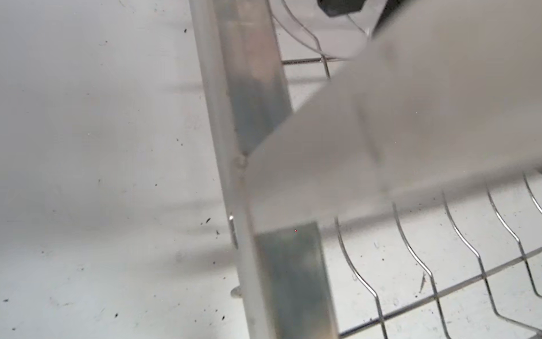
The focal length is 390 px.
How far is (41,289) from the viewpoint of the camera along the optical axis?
0.612 feet

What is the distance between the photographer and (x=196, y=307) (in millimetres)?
205

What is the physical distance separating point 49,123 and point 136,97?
1.65 inches

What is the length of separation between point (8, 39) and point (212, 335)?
0.172m

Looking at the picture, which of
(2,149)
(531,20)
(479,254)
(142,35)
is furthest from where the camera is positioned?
(479,254)

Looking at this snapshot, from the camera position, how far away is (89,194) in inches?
7.84

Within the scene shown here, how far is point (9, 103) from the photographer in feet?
0.641

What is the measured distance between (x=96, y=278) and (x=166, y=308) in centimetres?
3.5

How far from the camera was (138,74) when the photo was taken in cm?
21.7

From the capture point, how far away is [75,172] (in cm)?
19.9

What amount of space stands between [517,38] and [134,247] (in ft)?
0.649

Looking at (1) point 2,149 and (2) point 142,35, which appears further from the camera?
(2) point 142,35

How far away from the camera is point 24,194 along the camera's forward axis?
0.191m

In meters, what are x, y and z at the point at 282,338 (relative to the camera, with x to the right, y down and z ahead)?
(0.002, 0.025, 0.065)

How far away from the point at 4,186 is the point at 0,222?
1.5cm

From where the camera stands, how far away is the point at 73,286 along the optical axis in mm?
191

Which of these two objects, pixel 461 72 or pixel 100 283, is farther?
pixel 100 283

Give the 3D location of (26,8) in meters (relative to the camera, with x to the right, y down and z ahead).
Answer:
(-0.125, -0.078, 0.205)

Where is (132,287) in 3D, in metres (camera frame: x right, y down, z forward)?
(-0.066, 0.052, 0.198)

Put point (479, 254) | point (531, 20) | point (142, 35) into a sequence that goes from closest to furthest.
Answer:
1. point (531, 20)
2. point (142, 35)
3. point (479, 254)

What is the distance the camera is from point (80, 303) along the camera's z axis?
0.624ft

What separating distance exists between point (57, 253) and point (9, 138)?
0.055 m

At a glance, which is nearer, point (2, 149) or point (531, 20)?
point (531, 20)
